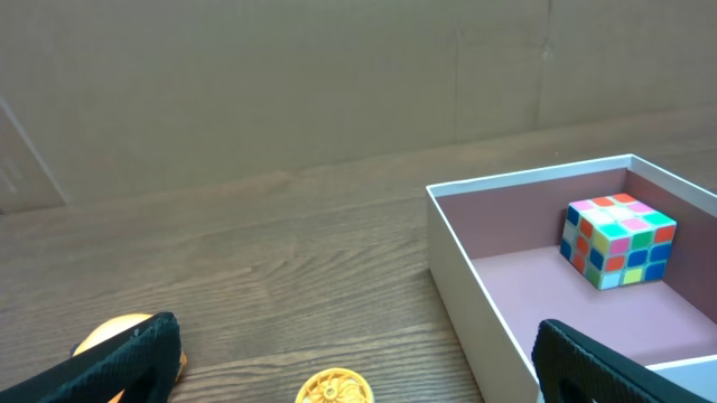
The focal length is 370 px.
Question: In Hebrew reading order, which of the multicoloured puzzle cube located at 618,234 or the yellow disc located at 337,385 would be read first?
Answer: the multicoloured puzzle cube

Question: If the items were numbered upward starting from the bottom of the picture, which of the multicoloured puzzle cube located at 618,234 or the yellow disc gets the smaller number?
Answer: the yellow disc

Question: If you cropped inward from the left edge of this photo, which would be cut off first, the yellow disc or the multicoloured puzzle cube located at 618,234?
Answer: the yellow disc

